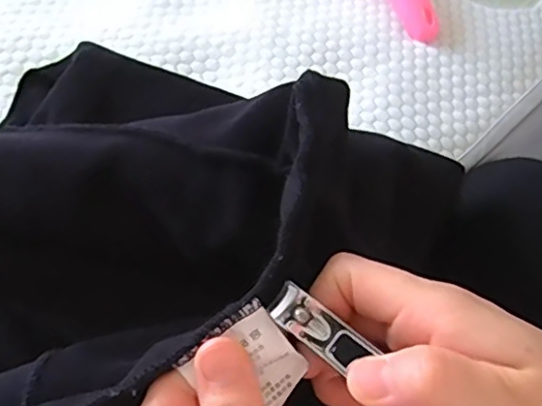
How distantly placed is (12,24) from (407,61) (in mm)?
320

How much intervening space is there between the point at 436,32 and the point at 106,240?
1.073ft

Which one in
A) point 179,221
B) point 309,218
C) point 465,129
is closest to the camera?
point 309,218

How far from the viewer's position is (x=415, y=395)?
185mm

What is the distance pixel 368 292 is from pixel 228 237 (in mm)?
106

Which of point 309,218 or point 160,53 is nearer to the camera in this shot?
point 309,218

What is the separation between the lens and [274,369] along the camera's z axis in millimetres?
215

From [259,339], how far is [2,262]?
7.19 inches

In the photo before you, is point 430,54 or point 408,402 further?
point 430,54

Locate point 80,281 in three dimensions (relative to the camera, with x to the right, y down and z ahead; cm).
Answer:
(-9.8, 4.1, 32.6)

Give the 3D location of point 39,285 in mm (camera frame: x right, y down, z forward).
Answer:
(-121, 43, 330)

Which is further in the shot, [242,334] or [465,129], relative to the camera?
[465,129]

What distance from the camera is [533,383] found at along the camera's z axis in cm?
19.1

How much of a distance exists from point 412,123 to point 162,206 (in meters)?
0.225

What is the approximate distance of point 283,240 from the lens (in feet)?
0.710

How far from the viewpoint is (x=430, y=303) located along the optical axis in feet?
0.678

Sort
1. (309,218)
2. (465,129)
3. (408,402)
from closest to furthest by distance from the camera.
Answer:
(408,402) → (309,218) → (465,129)

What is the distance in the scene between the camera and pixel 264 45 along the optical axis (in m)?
0.490

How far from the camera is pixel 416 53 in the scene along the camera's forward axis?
0.491 metres

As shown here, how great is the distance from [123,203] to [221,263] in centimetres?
5.9

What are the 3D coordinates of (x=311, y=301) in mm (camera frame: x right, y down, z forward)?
(15, 35, 210)

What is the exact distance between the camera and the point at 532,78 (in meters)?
0.491

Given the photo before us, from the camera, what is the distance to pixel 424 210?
33.6 cm
